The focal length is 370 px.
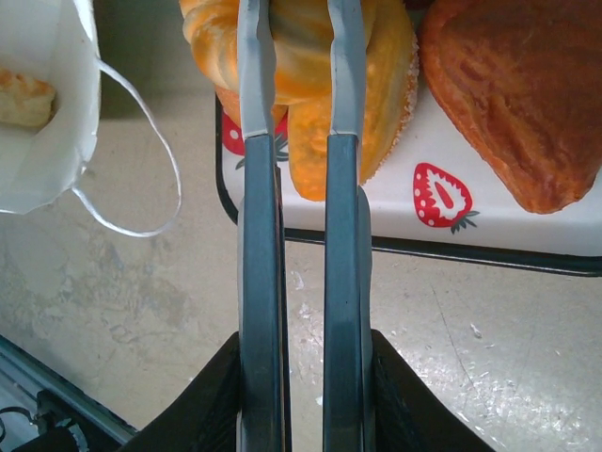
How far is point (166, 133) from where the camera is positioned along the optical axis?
1.069 ft

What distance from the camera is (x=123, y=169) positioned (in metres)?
0.36

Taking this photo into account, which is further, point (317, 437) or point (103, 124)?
point (103, 124)

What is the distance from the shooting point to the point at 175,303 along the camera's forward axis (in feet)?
1.12

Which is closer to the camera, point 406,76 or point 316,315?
point 406,76

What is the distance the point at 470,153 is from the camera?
0.643ft

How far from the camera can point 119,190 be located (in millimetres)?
371

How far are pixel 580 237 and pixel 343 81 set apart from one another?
15.3cm

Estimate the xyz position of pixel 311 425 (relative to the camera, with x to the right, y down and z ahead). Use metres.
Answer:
(0.008, 0.149, 0.272)

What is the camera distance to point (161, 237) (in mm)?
343

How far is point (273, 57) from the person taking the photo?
101 millimetres

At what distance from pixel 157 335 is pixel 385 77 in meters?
0.32

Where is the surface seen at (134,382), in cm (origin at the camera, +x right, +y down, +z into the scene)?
(-17.7, 16.9, 39.0)

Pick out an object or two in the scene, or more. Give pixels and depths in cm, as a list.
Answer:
- thin loop handle (179, 189): 32.2 cm
- white strawberry-print tray (517, 231): 18.7 cm
- orange striped bun (299, 47): 13.6 cm

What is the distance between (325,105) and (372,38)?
36 millimetres

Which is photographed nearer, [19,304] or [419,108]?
[419,108]

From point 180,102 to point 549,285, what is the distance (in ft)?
0.97

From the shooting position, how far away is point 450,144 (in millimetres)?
201
